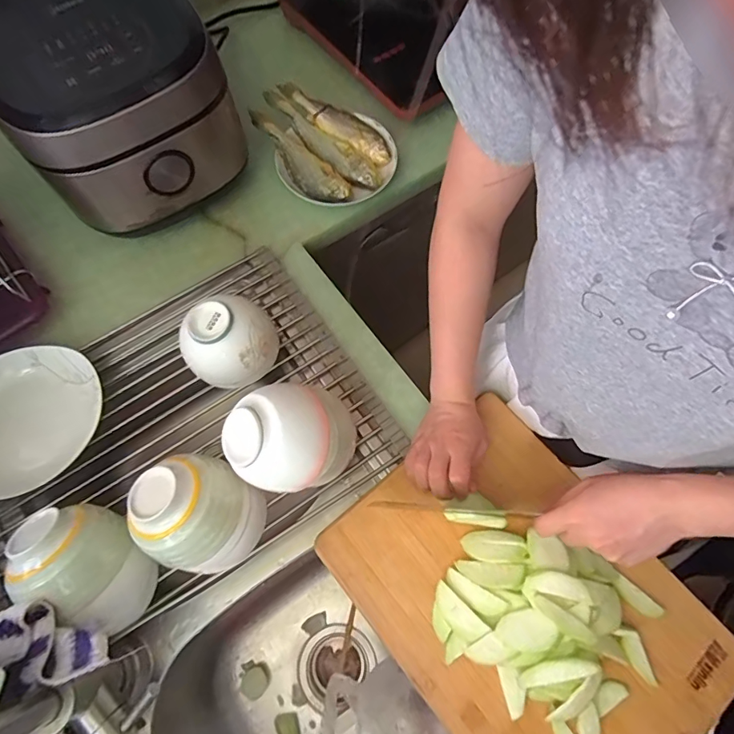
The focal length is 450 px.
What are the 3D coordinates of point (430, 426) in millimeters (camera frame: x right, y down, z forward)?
(71, 67, 505)

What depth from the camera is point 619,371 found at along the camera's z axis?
12.12 inches

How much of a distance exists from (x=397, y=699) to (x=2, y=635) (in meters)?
0.399

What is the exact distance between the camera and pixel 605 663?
1.480 ft

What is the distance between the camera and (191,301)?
624mm

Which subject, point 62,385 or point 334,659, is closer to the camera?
point 62,385

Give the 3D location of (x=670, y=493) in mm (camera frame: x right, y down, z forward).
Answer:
(244, 101, 364)

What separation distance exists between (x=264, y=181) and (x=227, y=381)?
1.082 feet

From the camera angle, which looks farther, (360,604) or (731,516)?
(360,604)

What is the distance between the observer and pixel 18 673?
0.369 m

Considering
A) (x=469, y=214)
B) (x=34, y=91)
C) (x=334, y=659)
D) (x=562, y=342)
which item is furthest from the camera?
(x=334, y=659)

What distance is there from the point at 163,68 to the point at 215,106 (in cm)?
6.3

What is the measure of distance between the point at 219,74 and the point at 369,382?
1.303 feet

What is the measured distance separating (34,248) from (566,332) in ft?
2.397

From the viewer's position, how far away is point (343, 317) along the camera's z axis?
1.990ft

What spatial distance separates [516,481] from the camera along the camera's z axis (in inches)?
20.13

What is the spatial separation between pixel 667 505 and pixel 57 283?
768 millimetres

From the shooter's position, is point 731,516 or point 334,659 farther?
point 334,659

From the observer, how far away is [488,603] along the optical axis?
0.449 metres

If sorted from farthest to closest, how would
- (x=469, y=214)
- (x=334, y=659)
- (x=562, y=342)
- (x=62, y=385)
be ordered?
(x=334, y=659), (x=62, y=385), (x=469, y=214), (x=562, y=342)

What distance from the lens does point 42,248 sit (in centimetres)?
66.4

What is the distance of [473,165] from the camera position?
0.375 metres

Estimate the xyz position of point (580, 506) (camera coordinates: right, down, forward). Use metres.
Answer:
(0.185, 0.121, 0.391)
